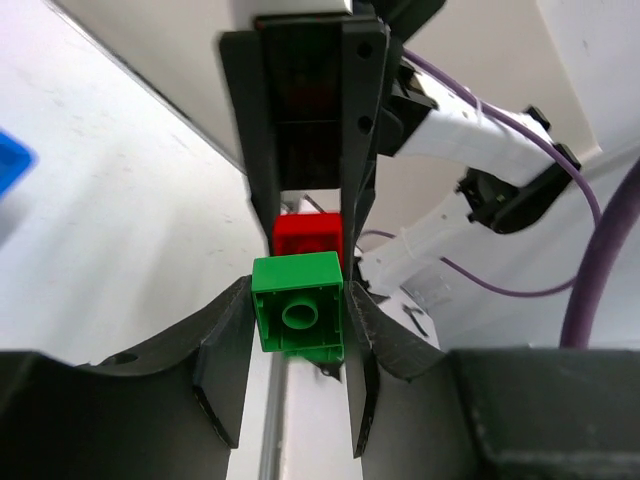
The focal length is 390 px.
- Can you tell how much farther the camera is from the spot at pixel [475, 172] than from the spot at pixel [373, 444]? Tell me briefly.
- Roughly 16.4 inches.
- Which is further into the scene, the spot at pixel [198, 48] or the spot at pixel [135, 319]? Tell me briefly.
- The spot at pixel [198, 48], I'd say.
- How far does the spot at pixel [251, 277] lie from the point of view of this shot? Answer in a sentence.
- I'd estimate 5.6 inches.
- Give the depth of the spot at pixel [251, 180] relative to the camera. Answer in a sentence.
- It's about 7.8 inches away.
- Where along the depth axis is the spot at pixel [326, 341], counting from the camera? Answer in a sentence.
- I'd estimate 5.8 inches.
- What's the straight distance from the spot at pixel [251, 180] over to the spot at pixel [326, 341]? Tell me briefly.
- About 3.7 inches apart.
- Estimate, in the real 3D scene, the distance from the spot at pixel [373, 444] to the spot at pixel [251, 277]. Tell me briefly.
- Close to 3.2 inches.
